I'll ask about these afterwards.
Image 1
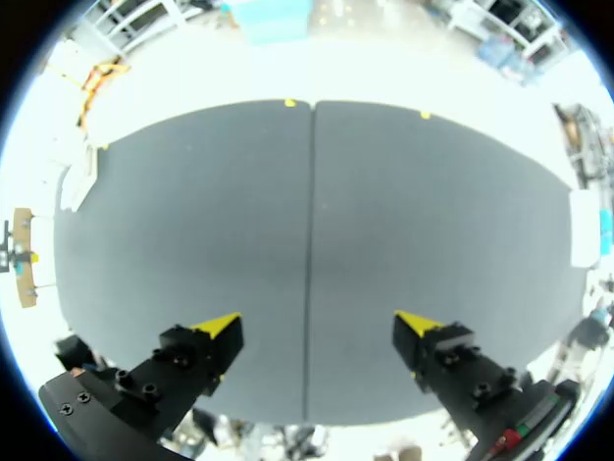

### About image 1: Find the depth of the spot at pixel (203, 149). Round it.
34 centimetres

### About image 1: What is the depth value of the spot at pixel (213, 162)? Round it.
34 centimetres

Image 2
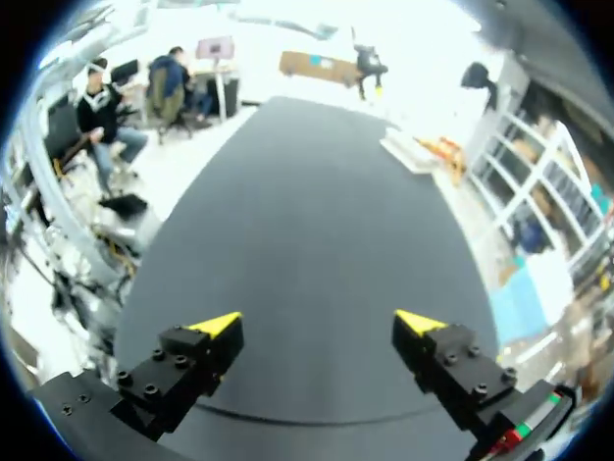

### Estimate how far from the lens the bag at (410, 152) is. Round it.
60 centimetres

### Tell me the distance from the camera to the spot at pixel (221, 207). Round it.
36 centimetres

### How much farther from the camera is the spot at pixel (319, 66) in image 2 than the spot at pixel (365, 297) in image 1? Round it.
138 centimetres

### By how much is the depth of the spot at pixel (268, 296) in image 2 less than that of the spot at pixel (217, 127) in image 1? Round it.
7 centimetres

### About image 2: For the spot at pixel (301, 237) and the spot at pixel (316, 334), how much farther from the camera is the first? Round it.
10 centimetres

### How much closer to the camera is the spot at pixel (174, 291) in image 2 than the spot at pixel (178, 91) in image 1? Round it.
11 centimetres

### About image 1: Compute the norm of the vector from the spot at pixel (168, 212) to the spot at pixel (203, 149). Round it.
14 centimetres

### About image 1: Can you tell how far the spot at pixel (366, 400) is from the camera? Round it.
31 centimetres

